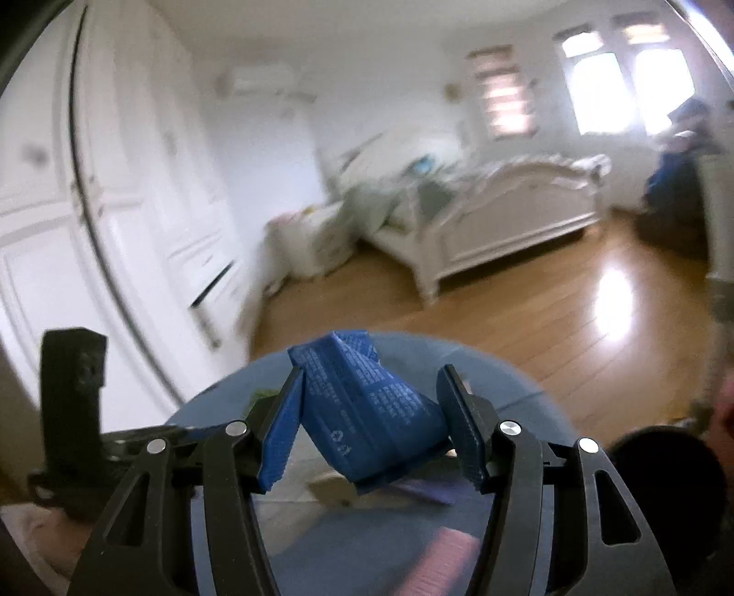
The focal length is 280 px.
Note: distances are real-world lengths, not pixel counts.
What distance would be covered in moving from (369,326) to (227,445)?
1.636 metres

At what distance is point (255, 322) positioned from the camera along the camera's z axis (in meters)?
2.140

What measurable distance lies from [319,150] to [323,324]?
93.58 inches

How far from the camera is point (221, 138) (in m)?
2.214

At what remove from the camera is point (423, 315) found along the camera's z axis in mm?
1640

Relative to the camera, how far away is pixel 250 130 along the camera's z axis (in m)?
2.427

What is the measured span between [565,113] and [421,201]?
10.359ft

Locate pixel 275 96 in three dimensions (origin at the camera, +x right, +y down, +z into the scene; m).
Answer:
(-1.091, -2.406, 2.489)

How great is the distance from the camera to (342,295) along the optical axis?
224.4cm

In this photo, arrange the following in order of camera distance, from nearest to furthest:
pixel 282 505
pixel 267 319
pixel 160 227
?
pixel 282 505, pixel 160 227, pixel 267 319

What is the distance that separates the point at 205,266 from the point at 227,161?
1.632 m

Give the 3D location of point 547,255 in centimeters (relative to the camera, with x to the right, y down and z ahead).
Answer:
(137.4, -38.5, 187.3)

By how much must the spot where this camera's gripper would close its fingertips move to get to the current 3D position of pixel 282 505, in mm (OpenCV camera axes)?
(-96, 182, 113)

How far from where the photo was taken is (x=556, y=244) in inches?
78.56

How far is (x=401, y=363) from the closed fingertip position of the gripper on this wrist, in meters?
0.282

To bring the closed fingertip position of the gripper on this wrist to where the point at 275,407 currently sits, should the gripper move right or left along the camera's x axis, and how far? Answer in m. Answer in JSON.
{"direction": "left", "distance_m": 0.033}

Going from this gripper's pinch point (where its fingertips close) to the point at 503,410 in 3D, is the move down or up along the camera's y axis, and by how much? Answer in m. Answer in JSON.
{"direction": "down", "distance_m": 0.079}

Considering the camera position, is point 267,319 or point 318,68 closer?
point 267,319

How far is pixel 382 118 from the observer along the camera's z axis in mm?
3093

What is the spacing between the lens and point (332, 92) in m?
2.803

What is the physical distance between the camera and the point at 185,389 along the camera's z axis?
0.805m

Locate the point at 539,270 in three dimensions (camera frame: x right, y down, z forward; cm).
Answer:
(117.6, -24.3, 171.3)

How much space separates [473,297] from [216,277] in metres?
1.557

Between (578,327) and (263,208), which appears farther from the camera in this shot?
(263,208)

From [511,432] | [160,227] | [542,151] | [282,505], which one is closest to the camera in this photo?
[511,432]

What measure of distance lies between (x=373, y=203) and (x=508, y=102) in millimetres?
2858

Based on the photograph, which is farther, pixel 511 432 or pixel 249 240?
pixel 249 240
